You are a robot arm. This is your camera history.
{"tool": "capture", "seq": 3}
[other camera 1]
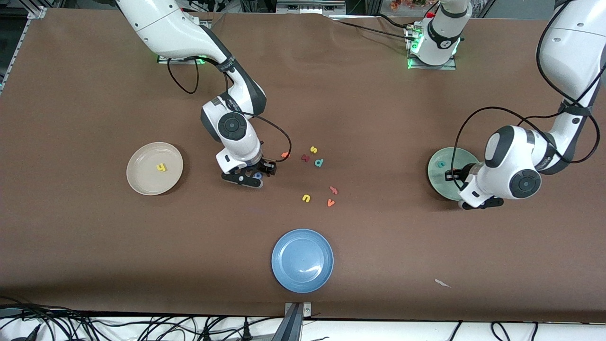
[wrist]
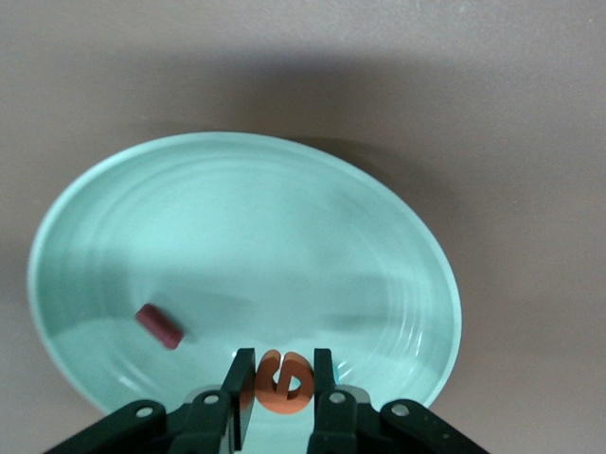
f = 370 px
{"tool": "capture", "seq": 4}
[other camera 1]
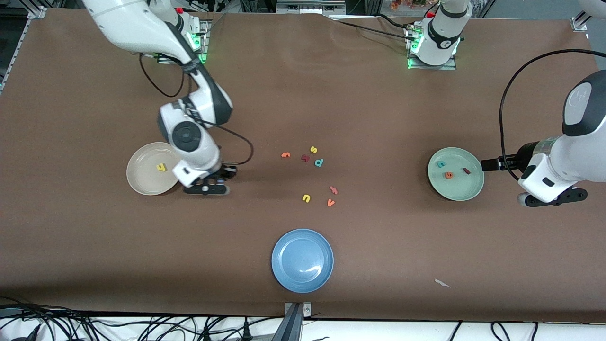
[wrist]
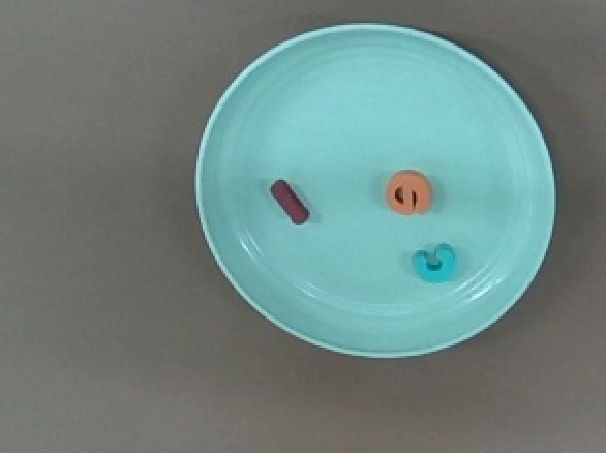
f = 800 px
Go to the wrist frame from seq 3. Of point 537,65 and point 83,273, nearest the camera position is point 537,65.
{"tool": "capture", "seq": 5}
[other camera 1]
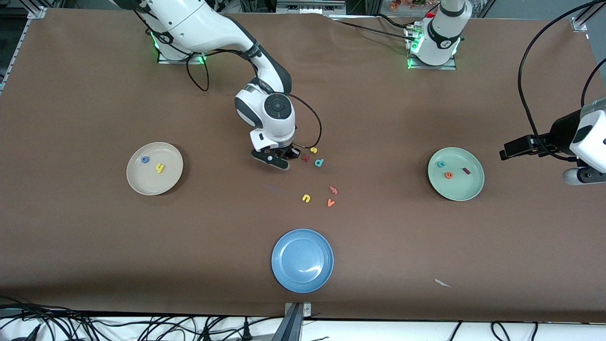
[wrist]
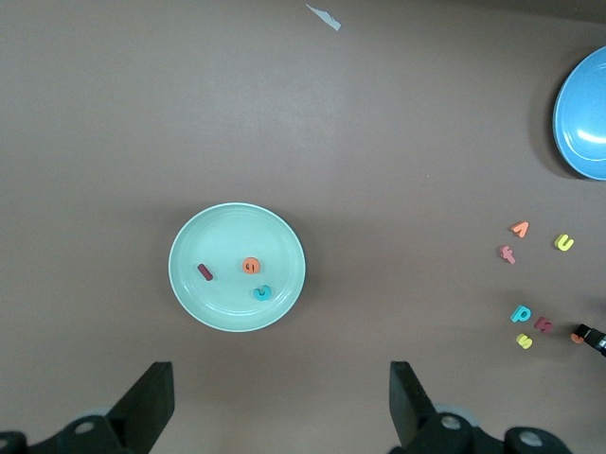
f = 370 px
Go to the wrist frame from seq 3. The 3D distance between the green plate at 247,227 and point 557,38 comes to 141 millimeters.
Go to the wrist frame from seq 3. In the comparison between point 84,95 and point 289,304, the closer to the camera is point 84,95.
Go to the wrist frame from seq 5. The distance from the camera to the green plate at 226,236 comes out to 546 millimeters.
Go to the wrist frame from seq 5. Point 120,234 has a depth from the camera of 537 millimeters.
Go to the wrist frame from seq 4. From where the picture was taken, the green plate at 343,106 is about 440 millimeters away.
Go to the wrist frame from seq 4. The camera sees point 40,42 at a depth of 467 millimeters.
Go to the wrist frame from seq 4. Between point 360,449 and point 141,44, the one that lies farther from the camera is point 360,449.
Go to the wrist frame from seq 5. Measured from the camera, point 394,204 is 564 millimeters away.
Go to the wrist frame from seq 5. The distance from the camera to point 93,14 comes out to 474 millimeters.
